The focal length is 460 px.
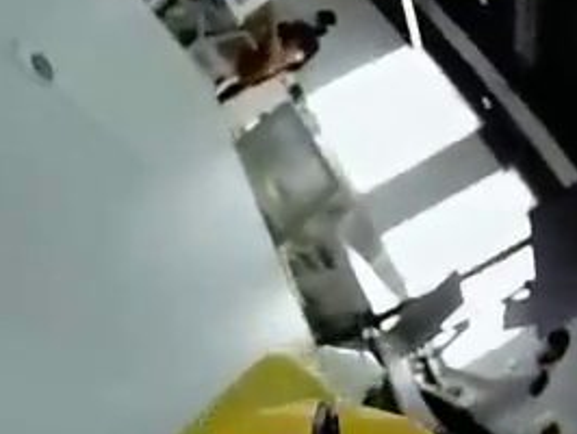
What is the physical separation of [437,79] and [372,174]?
4.958 ft

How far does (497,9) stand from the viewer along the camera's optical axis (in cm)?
359.1

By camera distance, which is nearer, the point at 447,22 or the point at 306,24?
the point at 306,24

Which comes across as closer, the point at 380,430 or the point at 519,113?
the point at 380,430

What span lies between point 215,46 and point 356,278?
1.803m

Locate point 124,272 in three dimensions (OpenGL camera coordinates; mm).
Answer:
(-165, -57, -442)

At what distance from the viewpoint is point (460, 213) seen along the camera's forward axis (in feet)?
15.345

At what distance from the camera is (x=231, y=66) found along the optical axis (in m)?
3.082

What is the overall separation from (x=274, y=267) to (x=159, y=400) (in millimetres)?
588

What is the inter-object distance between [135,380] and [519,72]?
445.9 centimetres

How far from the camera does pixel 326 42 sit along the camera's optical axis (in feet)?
19.227

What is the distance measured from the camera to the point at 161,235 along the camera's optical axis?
0.559 meters

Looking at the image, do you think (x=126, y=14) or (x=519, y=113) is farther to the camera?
(x=519, y=113)

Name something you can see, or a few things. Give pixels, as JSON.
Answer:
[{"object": "yellow block", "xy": [272, 398]}]

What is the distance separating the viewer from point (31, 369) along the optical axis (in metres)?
0.266

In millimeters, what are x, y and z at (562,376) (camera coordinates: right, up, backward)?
(2581, -1587, -3652)

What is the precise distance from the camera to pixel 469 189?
473.6cm

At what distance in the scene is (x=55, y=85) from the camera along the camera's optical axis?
0.464 metres
